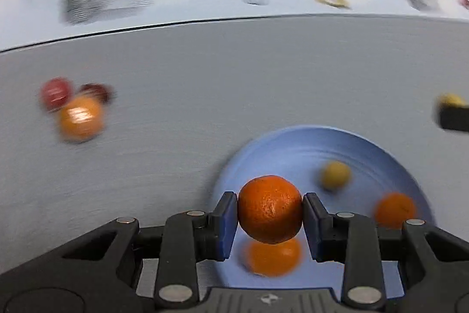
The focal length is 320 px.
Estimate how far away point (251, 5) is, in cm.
44.3
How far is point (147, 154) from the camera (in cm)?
26.7
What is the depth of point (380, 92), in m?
0.393
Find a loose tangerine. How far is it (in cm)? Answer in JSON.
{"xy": [79, 118], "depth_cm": 23.7}
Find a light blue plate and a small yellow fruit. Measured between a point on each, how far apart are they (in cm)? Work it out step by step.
Light blue plate: pixel (281, 146), depth ≈ 28.6 cm
Small yellow fruit: pixel (334, 174), depth ≈ 27.5 cm
Offset in the image plane ≈ 5.1 cm
Depth offset = 28.6 - 27.5 = 1.1 cm
Straight-line distance = sqrt(offset in the image plane^2 + depth offset^2) = sqrt(5.1^2 + 1.1^2) = 5.2 cm
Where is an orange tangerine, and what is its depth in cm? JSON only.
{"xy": [269, 208], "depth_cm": 14.2}
